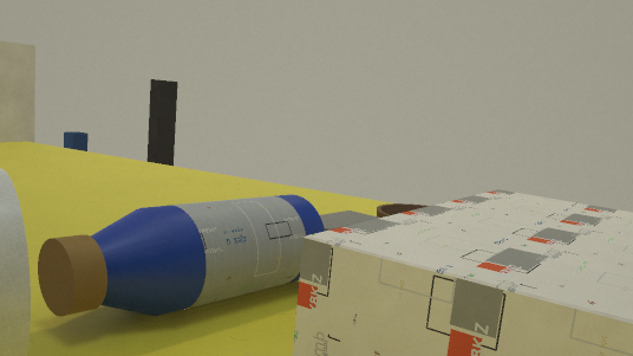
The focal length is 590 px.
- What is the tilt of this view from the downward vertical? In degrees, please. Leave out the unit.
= 82
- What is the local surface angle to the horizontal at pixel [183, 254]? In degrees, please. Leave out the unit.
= 69
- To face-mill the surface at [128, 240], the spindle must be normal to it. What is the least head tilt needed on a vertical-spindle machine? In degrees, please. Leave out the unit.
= 41
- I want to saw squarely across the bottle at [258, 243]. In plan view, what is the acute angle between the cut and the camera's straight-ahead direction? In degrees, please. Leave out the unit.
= 49
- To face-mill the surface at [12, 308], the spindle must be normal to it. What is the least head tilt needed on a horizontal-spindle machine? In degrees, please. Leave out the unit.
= 1
